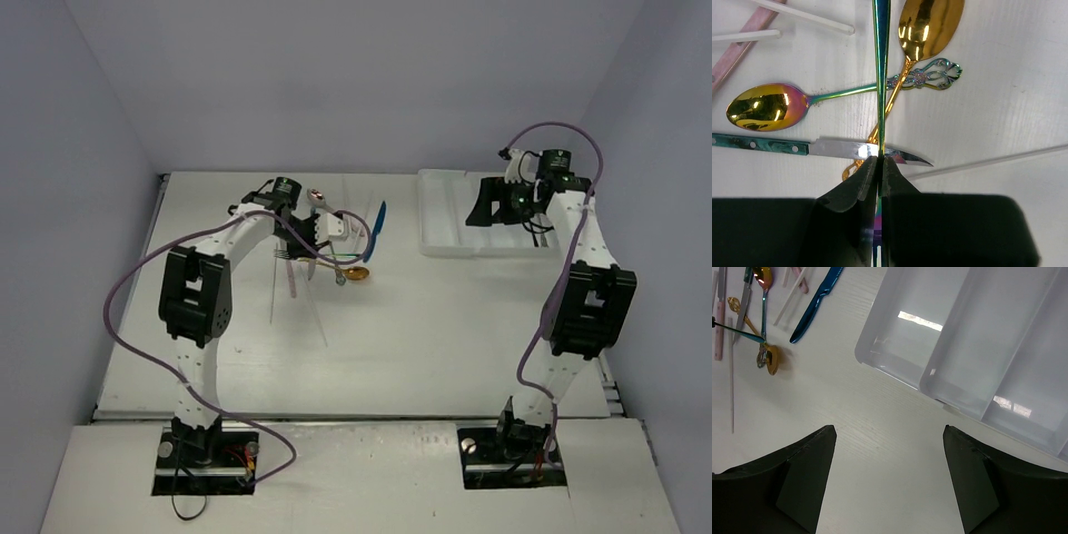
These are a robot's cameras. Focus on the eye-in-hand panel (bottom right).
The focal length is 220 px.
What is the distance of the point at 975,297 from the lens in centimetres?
26.2

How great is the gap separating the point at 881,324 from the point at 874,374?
71 millimetres

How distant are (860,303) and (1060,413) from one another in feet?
0.954

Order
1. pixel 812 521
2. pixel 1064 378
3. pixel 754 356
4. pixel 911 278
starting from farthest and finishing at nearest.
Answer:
pixel 754 356 > pixel 911 278 > pixel 1064 378 > pixel 812 521

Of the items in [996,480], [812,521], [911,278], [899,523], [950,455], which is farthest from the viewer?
[899,523]

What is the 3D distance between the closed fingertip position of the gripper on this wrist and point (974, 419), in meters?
0.162

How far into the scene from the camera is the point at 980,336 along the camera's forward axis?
0.264 m

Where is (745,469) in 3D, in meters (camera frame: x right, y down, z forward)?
(-0.048, 0.024, 0.074)

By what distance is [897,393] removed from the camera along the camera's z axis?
31.1cm

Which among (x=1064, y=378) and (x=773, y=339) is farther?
(x=773, y=339)

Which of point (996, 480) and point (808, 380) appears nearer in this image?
point (996, 480)

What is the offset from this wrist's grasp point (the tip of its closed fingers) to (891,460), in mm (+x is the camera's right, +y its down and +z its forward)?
(6, 69, 174)

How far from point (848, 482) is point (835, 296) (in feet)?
0.966

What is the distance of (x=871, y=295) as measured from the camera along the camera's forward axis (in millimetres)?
313

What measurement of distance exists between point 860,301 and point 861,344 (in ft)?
0.254

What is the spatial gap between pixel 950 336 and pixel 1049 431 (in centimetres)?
15.8

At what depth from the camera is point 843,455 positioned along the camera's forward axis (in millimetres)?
354

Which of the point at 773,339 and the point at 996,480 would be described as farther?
the point at 773,339

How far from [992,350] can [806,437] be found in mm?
234

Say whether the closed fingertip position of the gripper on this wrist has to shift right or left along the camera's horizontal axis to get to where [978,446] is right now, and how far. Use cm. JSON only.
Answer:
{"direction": "right", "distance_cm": 4.2}

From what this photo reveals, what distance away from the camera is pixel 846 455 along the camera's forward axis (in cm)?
35.1

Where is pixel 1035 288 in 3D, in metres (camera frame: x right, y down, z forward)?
(0.163, -0.123, 0.240)

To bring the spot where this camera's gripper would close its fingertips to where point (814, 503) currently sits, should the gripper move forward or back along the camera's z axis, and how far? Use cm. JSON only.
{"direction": "back", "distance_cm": 3.9}

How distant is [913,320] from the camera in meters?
0.293

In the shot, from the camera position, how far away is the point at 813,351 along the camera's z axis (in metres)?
0.358

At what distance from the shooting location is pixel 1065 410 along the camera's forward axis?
0.238 meters

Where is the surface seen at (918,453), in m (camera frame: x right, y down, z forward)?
(0.042, 0.075, 0.307)
